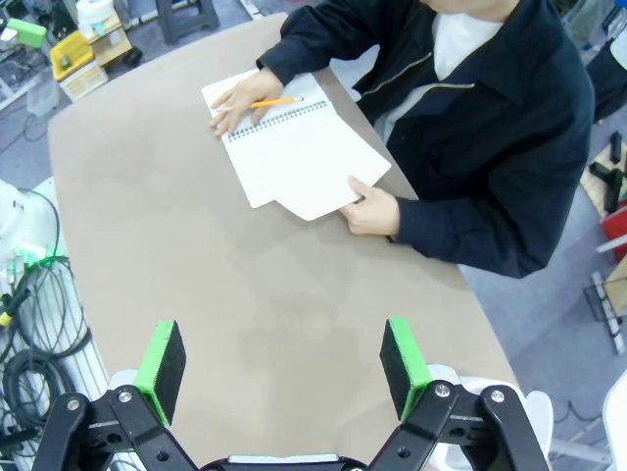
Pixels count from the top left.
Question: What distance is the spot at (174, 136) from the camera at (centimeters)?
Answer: Depth: 59.5 centimeters.

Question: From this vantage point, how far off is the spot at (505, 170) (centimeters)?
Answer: Approximately 44.7 centimeters.

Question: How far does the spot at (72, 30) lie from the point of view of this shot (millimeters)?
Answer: It's 1533 millimeters away.

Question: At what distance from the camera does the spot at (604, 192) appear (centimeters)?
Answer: 163.4 centimeters or so.

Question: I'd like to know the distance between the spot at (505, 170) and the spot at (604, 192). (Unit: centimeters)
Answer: Best guess: 192.8 centimeters.

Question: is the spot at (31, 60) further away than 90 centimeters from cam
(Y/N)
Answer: Y.

